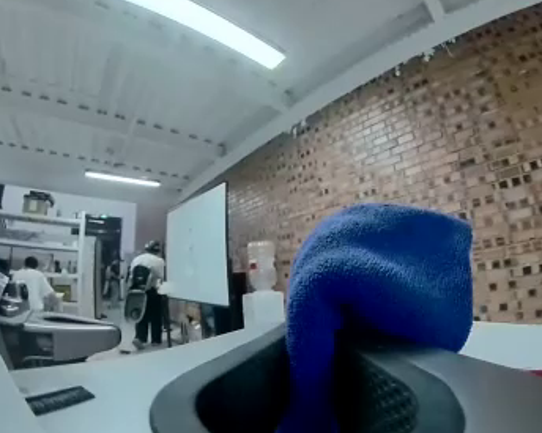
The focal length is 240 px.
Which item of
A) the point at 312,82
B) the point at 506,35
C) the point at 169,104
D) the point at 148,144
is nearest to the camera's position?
the point at 506,35

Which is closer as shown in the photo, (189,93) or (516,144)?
(516,144)

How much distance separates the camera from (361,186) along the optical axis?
6.076 feet

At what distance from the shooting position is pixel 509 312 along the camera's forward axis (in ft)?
3.06

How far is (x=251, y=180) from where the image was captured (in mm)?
3200

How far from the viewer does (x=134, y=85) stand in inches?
101.38

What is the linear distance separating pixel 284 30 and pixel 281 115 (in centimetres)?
107.6

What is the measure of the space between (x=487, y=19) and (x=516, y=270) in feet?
6.10

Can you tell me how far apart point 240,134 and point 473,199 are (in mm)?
3380

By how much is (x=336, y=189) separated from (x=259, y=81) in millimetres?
1599

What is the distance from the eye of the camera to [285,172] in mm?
2645

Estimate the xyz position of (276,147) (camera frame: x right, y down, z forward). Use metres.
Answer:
(0.055, -0.844, 2.837)

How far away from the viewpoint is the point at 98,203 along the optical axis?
5.18m

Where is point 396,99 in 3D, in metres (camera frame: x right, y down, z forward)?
(1.006, -0.961, 1.649)

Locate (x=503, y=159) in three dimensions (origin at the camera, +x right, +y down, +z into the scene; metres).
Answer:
(1.412, -0.339, 1.029)

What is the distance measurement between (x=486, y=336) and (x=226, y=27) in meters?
2.50

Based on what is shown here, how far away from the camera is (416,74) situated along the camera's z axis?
59.56 inches

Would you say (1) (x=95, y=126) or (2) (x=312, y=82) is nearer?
(2) (x=312, y=82)

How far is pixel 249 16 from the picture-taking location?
174.1cm

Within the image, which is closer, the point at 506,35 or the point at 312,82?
the point at 506,35

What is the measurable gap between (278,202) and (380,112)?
1.44m

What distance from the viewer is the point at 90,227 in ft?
16.76

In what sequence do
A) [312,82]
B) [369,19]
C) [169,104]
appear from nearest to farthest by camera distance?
[369,19] → [312,82] → [169,104]
